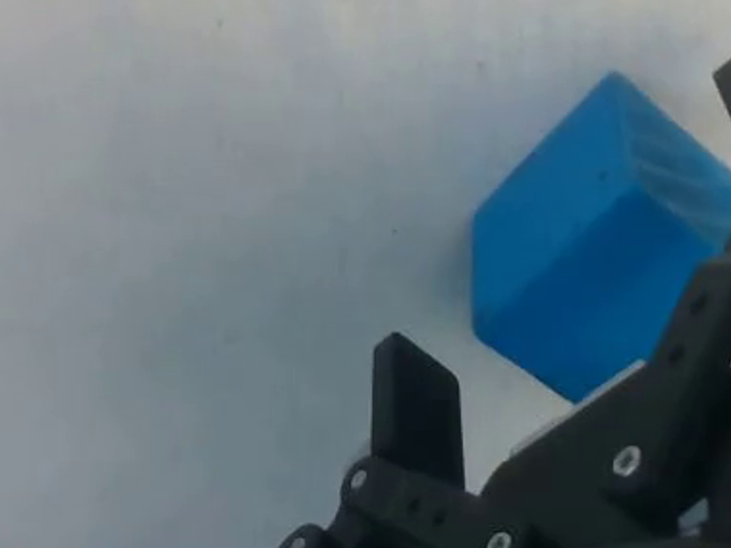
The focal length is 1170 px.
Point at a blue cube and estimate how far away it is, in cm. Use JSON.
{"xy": [589, 242], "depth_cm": 24.0}
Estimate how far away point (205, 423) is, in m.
0.346
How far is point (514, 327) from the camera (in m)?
0.254
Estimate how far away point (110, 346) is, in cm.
32.9
